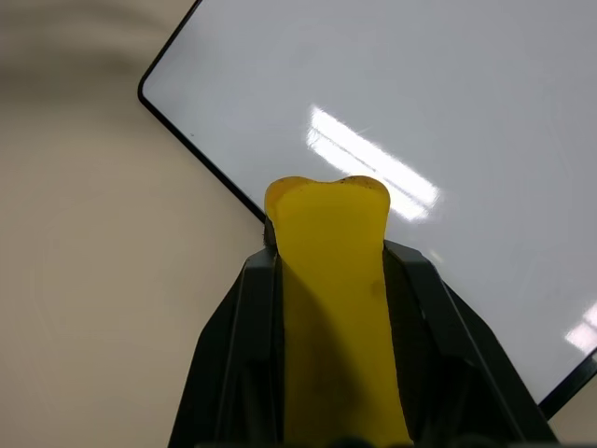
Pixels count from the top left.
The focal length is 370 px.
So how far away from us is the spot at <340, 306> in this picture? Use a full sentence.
The depth of the spot at <340, 306> is 8.8 centimeters.
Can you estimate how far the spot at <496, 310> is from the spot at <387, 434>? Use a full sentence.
A string stretched from the spot at <387, 434> to the spot at <496, 310> would measure 8.5 centimeters.
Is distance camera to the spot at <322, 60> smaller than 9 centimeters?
No.
